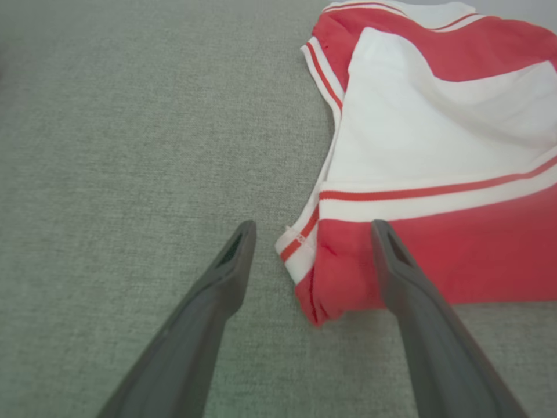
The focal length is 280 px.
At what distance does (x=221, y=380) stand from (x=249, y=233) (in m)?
0.055

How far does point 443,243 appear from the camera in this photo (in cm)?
12.2

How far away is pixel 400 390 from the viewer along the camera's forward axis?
0.096m

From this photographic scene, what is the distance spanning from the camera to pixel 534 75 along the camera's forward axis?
182 mm

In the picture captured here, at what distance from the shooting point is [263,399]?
97mm

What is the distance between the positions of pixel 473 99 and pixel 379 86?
63 millimetres

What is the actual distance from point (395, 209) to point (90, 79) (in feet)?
0.641

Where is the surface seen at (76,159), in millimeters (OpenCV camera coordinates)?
(-100, -24, 148)

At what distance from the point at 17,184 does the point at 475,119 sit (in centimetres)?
24.8

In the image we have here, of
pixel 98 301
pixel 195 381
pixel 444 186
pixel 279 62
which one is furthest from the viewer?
pixel 279 62

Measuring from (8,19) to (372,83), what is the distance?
0.286 m

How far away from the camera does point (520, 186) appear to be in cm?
13.5

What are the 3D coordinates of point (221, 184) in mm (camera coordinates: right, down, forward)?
(-27, -12, 139)

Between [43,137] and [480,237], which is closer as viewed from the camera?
[480,237]

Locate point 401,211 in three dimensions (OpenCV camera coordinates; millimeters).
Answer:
(60, 1, 130)

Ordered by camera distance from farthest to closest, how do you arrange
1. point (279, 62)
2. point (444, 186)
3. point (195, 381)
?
point (279, 62) → point (444, 186) → point (195, 381)

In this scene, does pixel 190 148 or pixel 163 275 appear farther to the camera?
pixel 190 148

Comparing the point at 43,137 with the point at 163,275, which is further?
the point at 43,137

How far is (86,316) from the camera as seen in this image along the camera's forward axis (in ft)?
0.366

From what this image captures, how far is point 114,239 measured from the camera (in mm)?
126

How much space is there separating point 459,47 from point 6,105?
305mm

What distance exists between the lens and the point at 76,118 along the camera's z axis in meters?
0.163

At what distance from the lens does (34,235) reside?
12.8 centimetres
